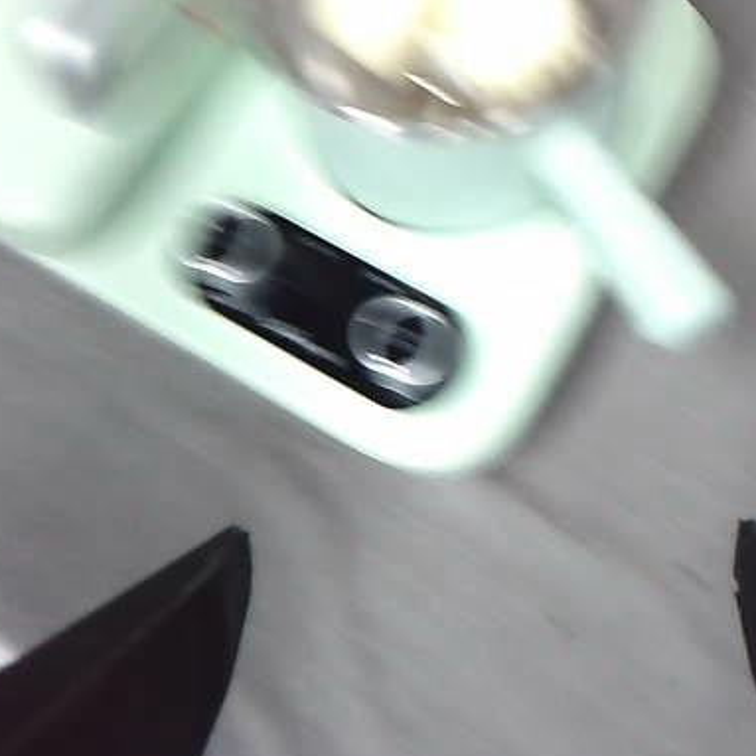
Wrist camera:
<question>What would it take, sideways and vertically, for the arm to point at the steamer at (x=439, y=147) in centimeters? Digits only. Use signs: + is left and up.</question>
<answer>(1.9, 2.3)</answer>
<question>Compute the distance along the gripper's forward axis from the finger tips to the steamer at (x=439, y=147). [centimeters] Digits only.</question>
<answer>20.7</answer>
